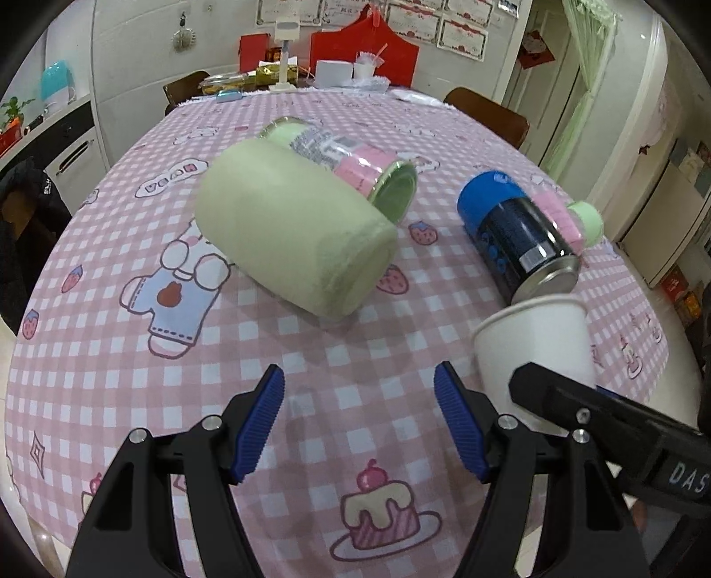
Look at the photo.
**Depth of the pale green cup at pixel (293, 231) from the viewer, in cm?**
I'd say 11.7 cm.

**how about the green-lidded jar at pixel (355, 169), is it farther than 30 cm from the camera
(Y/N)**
N

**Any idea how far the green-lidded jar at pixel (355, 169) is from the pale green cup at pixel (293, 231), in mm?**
Around 76 mm.

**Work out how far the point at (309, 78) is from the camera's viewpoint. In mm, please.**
The depth is 741 mm.

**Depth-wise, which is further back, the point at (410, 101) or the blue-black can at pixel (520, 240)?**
My answer is the point at (410, 101).

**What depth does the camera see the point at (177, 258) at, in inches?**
About 6.8 in.

